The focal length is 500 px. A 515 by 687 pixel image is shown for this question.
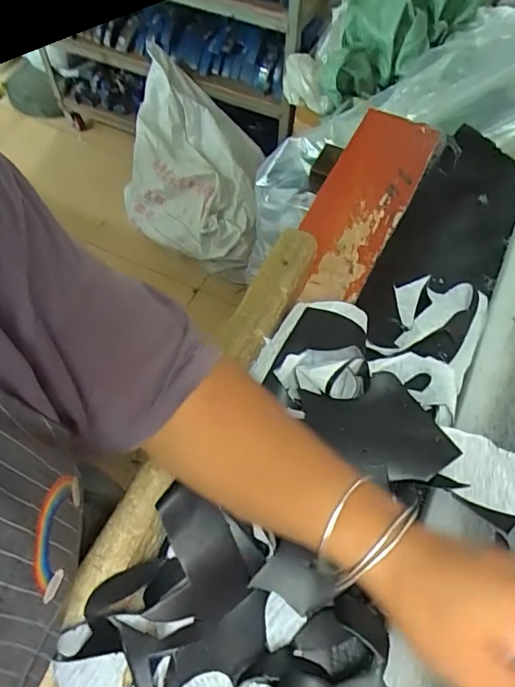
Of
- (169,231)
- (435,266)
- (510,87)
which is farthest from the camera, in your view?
(169,231)

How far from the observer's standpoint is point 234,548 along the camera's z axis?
41.1cm

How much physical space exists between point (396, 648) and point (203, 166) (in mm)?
1381

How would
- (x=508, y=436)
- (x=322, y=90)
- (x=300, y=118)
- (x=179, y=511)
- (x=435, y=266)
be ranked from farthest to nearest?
(x=300, y=118) → (x=322, y=90) → (x=435, y=266) → (x=508, y=436) → (x=179, y=511)

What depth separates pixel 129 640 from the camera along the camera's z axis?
14.53 inches

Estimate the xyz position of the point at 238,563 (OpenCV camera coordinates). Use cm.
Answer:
(-1.5, 18.0, 40.9)

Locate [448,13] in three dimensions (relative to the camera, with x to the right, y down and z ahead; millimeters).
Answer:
(423, -731, 1106)

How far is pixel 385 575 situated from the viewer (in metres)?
0.270

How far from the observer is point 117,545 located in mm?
386

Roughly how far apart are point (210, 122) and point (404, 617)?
1.476 meters

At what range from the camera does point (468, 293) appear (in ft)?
1.899

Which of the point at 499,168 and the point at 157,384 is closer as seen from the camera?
the point at 157,384

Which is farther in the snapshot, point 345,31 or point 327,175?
point 345,31

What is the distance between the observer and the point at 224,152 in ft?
4.897

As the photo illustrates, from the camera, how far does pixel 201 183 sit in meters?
1.471

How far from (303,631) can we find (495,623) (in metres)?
0.200

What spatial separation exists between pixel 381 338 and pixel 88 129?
1616 millimetres

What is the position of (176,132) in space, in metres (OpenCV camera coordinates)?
(-0.243, -0.631, 1.494)

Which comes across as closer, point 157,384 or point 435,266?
point 157,384

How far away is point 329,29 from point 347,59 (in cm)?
19.3

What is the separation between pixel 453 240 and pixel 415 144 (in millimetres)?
146

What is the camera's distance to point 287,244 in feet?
1.805

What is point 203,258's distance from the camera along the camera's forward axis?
63.00 inches
